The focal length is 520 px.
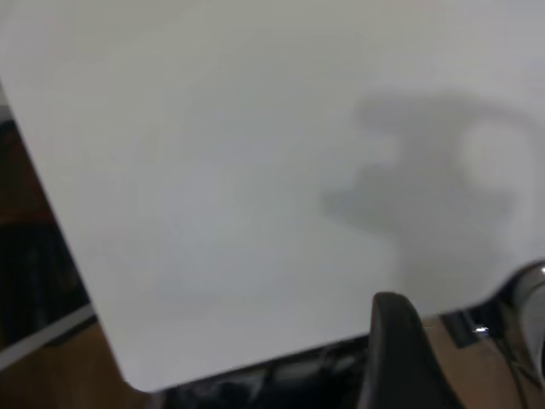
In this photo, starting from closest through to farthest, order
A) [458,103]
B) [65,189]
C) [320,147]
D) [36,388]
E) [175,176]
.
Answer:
[458,103] < [320,147] < [175,176] < [65,189] < [36,388]

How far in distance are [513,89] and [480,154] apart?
2.24 inches

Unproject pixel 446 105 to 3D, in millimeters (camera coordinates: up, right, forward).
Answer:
(89, 142, 444)

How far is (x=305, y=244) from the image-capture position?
0.503 m

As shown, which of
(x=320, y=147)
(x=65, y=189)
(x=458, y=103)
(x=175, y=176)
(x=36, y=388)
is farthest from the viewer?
(x=36, y=388)

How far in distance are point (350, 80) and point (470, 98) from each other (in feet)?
0.333

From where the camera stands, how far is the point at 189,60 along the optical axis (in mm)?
499

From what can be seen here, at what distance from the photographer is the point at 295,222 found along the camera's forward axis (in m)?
0.501

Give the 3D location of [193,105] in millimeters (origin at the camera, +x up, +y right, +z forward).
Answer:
(102, -82, 506)

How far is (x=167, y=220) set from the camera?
53.9cm

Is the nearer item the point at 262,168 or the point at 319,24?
the point at 319,24

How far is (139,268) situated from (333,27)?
31.4 cm

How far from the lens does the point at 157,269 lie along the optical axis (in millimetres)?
553

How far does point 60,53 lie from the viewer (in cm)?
53.6

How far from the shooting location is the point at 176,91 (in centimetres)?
50.9

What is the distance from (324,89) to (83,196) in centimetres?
28.2

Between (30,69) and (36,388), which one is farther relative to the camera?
(36,388)

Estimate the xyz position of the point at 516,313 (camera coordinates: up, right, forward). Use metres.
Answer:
(-0.091, 0.210, 0.464)

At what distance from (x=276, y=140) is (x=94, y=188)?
20.7 centimetres

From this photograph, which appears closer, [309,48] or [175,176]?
[309,48]

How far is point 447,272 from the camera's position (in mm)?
471

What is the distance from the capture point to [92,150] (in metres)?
0.547

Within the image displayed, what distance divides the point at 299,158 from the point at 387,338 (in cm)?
39.3
